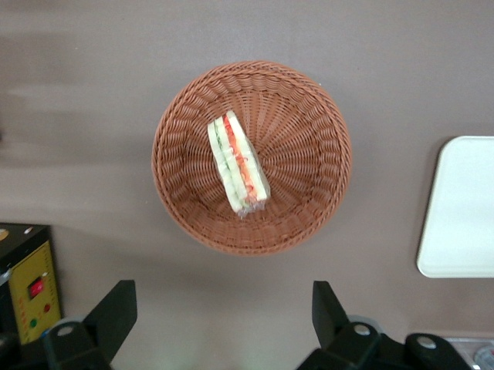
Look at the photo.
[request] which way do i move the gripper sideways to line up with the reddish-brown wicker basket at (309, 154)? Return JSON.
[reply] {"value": "right"}
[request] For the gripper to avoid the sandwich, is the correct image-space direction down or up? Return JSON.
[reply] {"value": "down"}
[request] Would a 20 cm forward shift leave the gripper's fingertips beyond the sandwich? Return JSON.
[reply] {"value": false}
